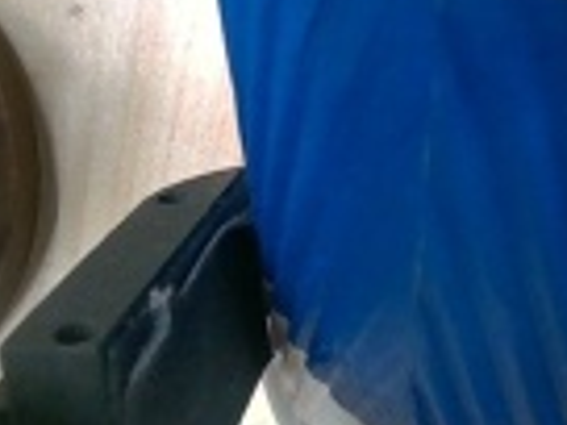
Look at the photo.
How far is the surface at 343,64 from me, looking through this camera? Tell me briefly.
Answer: 2.2 inches, roughly.
Camera distance of the surface at 281,97? Tell me briefly.
Answer: Looks like 2.6 inches.
Which is farther from the spot the photo was taken from, the surface at 489,172 or the surface at 2,68? Tell me briefly.
Answer: the surface at 2,68
Give me the range from the camera to the surface at 43,268. Answer in a sentence.
Answer: The depth is 7.8 inches.
